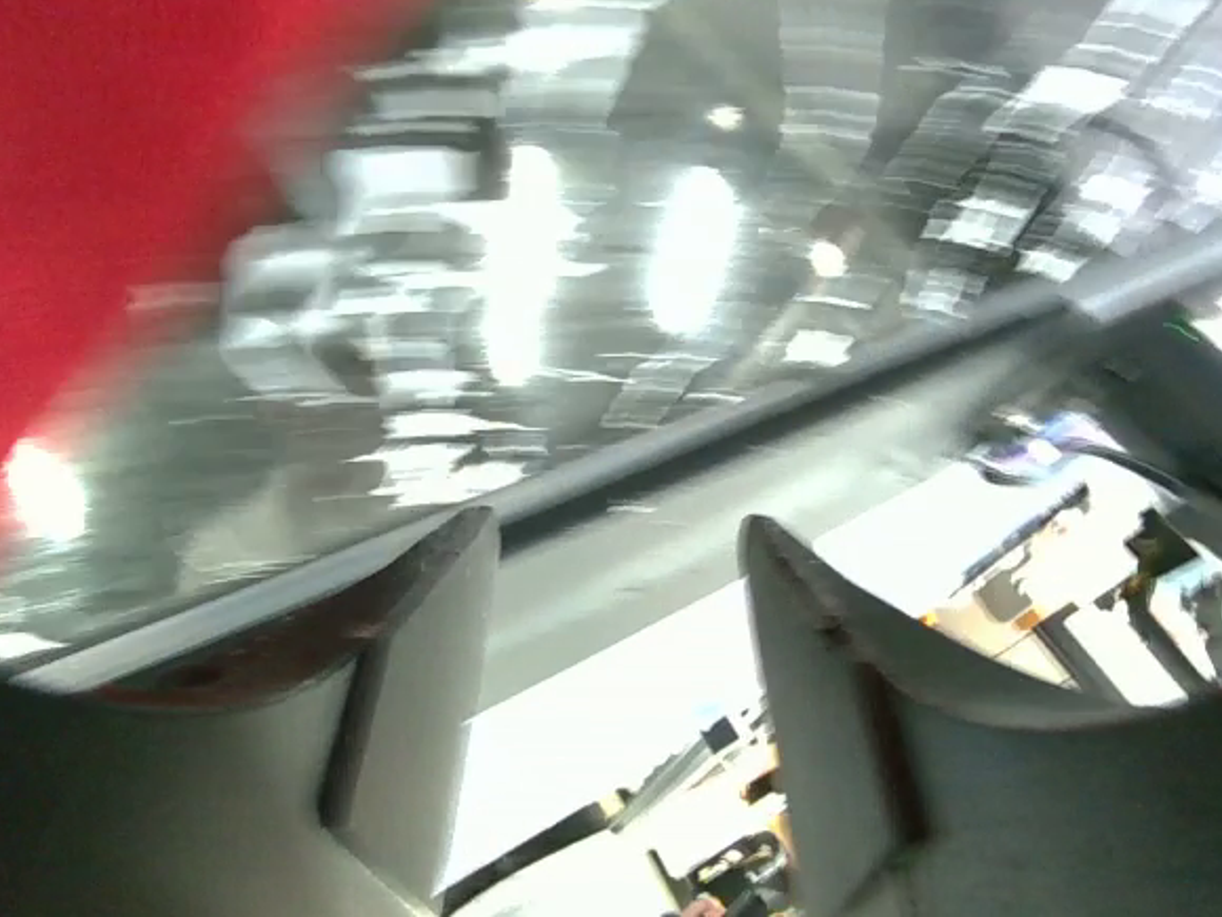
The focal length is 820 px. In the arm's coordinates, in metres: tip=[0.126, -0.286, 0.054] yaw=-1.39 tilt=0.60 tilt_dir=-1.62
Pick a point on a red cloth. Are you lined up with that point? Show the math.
Red cloth: at (129, 36)
Where the gripper would land if lowered straight down: (516, 385)
Offset right in the image ≈ -0.035 m
Offset up in the image ≈ 0.088 m
Image right, in the arm's axes = (cos(yaw), sin(yaw)) = (cos(-1.39), sin(-1.39)) = (0.180, -0.984)
Image up, in the arm's axes = (-sin(yaw), cos(yaw)) = (0.984, 0.180)
Move = offset right × image right + offset up × image up = -0.035 × (0.180, -0.984) + 0.088 × (0.984, 0.180) = (0.080, 0.050) m
Goal = tip + move = (0.126, -0.286) + (0.080, 0.050) = (0.206, -0.236) m
Length of the move = √(0.080² + 0.050²) = 0.094 m
Lined up (within 0.02 m)? 0.094 ≥ 0.02, so no
